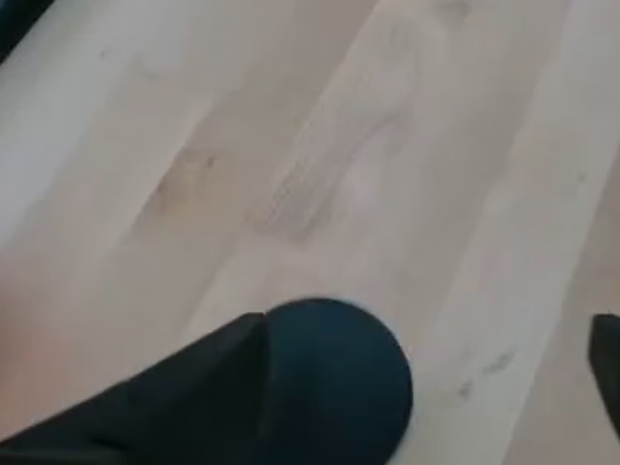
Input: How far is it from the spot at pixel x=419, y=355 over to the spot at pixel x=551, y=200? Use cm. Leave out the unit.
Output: 9.2
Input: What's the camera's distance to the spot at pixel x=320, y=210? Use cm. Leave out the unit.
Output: 24.8
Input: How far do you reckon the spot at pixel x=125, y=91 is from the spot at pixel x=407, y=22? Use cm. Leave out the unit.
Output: 14.6
